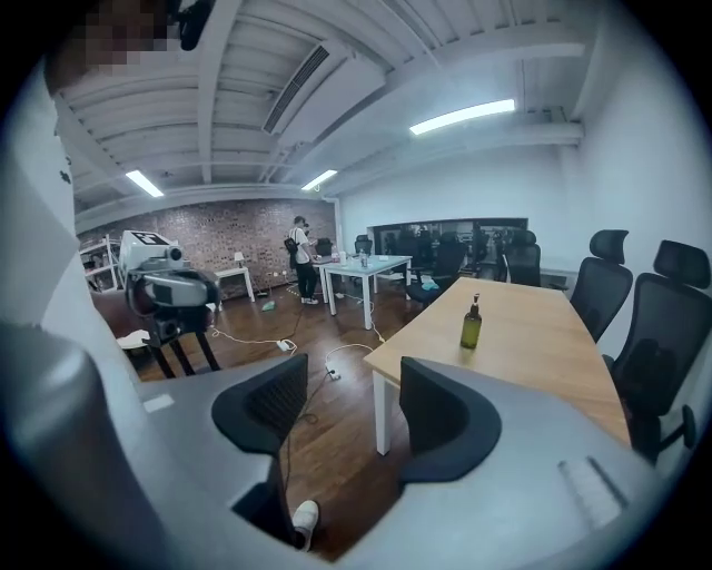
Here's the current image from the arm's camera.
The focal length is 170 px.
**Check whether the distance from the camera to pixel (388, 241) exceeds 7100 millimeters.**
no

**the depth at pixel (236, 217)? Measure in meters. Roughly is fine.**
2.92

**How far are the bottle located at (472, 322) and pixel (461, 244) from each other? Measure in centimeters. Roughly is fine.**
137

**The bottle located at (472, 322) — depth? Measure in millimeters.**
426

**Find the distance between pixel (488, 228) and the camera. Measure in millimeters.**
2081

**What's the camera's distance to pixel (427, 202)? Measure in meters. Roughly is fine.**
2.63

